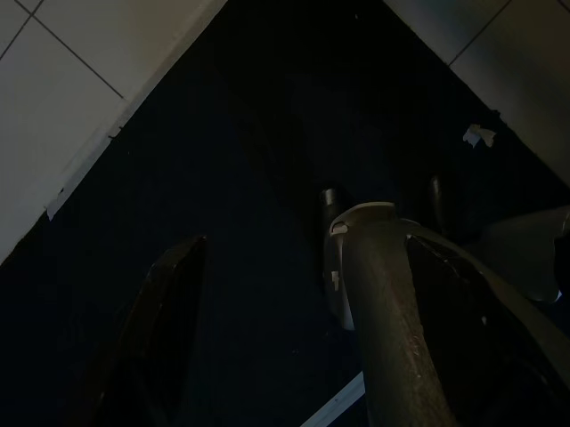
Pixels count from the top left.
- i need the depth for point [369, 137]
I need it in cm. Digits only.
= 59.0
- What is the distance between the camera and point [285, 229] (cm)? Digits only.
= 61.8
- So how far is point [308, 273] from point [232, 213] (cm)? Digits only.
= 16.9
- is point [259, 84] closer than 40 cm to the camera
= No
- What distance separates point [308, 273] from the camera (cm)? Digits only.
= 62.7
